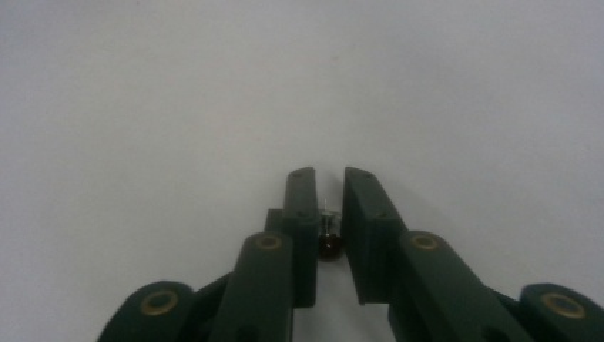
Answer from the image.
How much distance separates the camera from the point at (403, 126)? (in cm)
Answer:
approximately 12.0 cm
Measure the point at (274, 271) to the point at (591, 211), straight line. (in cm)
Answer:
approximately 12.1 cm
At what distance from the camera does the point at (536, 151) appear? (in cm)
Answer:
approximately 11.6 cm
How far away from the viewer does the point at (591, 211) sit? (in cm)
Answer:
approximately 11.0 cm
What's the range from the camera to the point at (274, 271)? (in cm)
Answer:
approximately 5.8 cm
